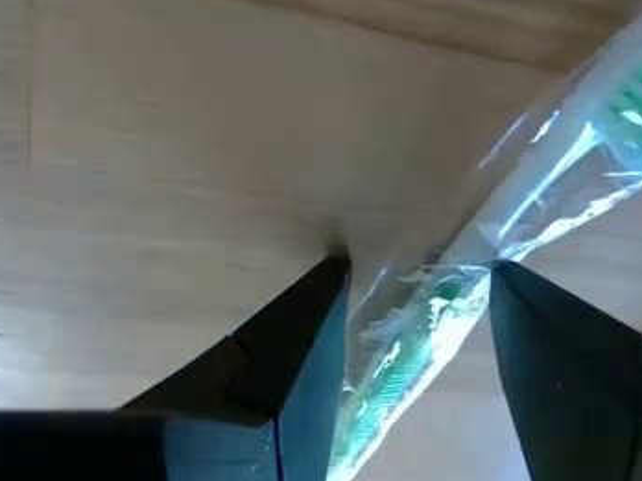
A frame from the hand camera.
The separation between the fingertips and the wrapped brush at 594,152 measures 4.0cm.
